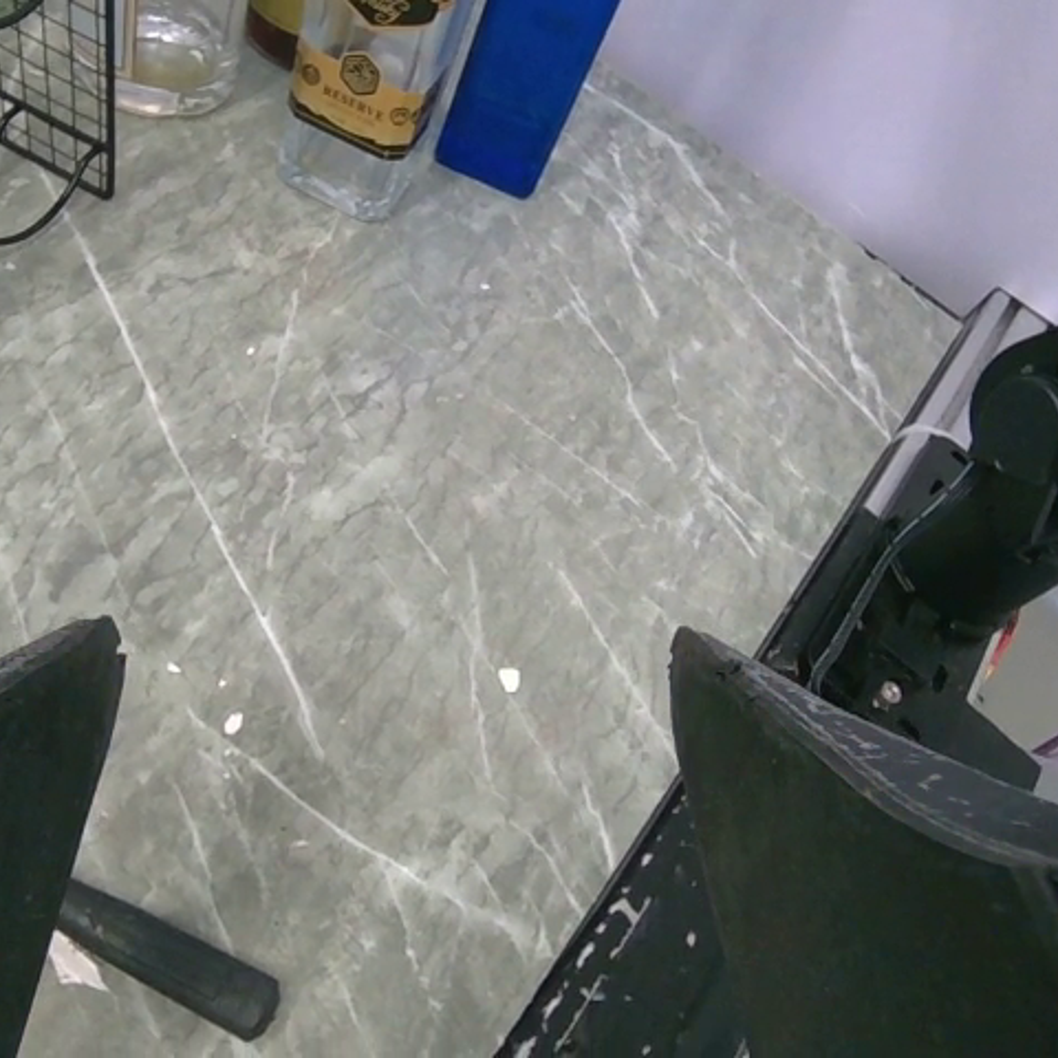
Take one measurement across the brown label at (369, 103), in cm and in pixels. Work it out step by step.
Actual size ≈ 6.3 cm
Edge pixels: (296, 72), (423, 127)
Size in pixels = √((423 - 296)² + (127 - 72)²) = 138 px
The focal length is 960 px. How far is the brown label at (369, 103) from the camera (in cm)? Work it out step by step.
Distance from the camera = focal length · actual size / size in pixels = 960 · 6.3 / 138 = 43.8 cm
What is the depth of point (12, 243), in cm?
41.2
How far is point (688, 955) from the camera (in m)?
0.33
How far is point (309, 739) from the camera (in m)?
0.33
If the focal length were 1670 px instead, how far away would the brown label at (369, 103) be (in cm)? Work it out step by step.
Distance from the camera = focal length · actual size / size in pixels = 1670 · 6.3 / 138 = 76.2 cm
